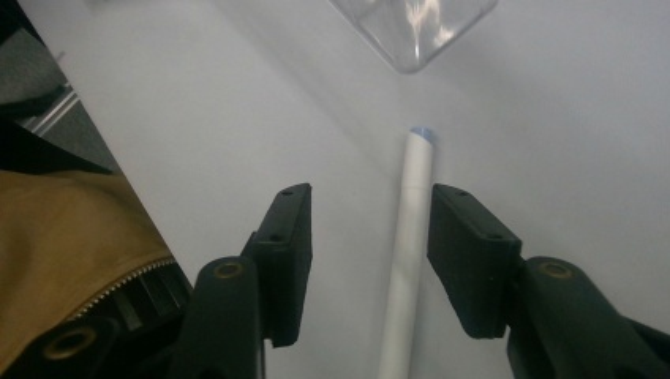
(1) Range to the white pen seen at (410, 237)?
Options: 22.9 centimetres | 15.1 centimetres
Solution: 15.1 centimetres
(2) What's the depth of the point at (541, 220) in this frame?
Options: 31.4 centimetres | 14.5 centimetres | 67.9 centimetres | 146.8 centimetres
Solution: 14.5 centimetres
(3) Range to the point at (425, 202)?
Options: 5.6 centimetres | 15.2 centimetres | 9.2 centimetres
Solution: 15.2 centimetres
